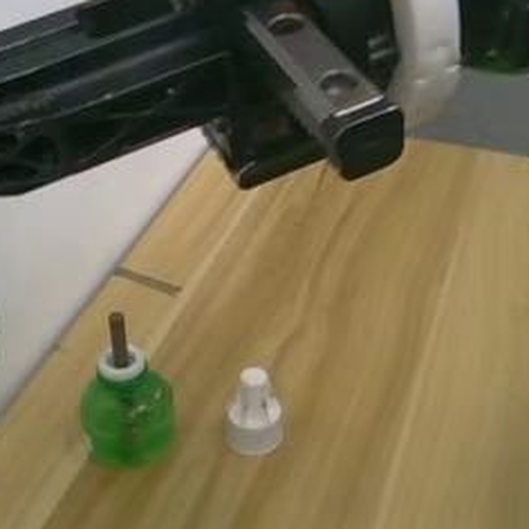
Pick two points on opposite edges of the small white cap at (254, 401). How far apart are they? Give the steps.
Actual span ≈ 4.3 cm
Edge pixels: (254, 366), (254, 456)
Span in pixels = 456 − 366 = 90 px
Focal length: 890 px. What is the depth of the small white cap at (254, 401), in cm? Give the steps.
Depth = focal length × actual span / span in pixels = 890 × 4.3 / 90 = 42.5 cm
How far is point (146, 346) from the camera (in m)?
0.48
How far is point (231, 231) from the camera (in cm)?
56.1
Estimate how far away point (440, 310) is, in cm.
48.7
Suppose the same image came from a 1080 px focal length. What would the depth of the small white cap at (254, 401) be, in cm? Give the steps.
Depth = focal length × actual span / span in pixels = 1080 × 4.3 / 90 = 51.6 cm
